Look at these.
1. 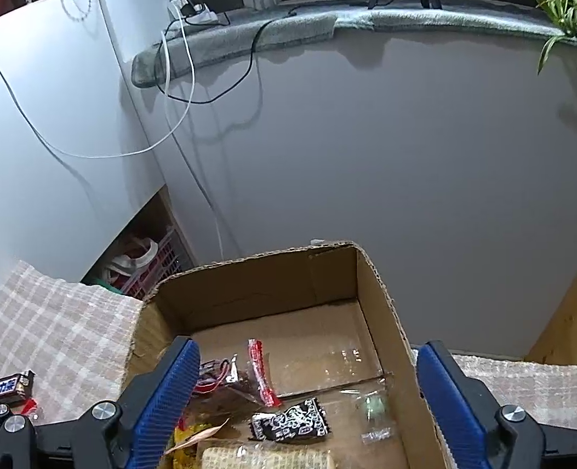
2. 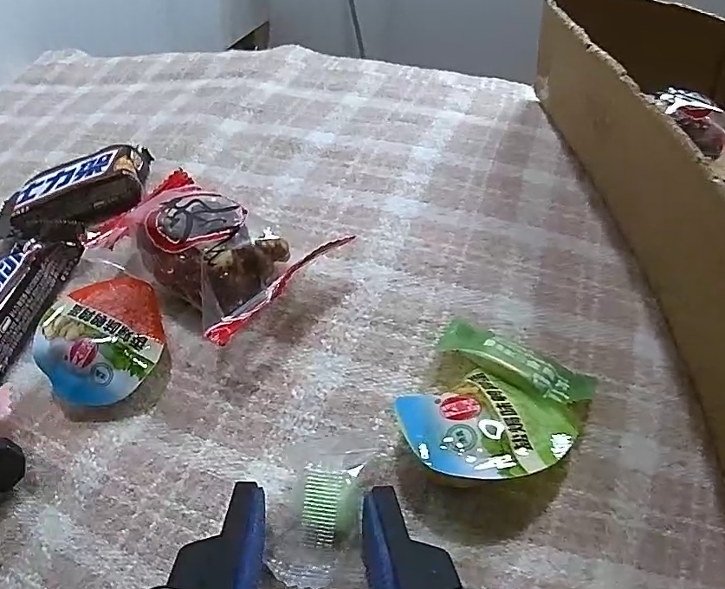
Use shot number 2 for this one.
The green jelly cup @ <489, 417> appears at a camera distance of 12.2 cm.
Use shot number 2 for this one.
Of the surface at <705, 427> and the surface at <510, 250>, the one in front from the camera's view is the surface at <705, 427>.
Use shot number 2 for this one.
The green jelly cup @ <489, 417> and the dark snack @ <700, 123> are 16.2 cm apart.
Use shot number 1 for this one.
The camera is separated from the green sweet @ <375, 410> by 19.8 cm.
